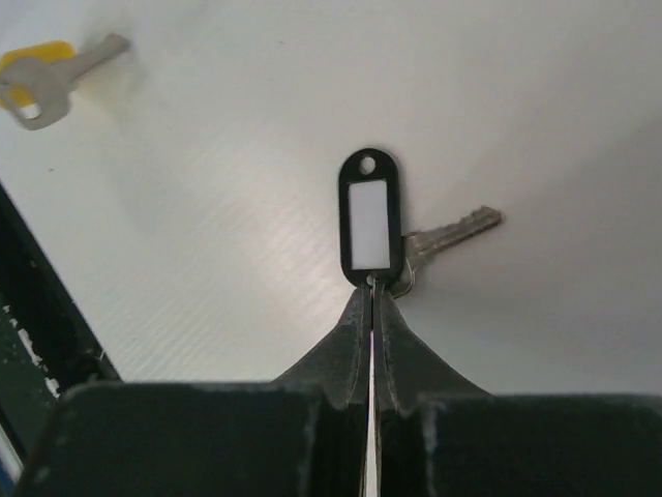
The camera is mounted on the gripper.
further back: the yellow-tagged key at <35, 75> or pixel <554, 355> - the yellow-tagged key at <35, 75>
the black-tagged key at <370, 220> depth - 152mm
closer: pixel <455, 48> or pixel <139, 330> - pixel <455, 48>
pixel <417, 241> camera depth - 149mm
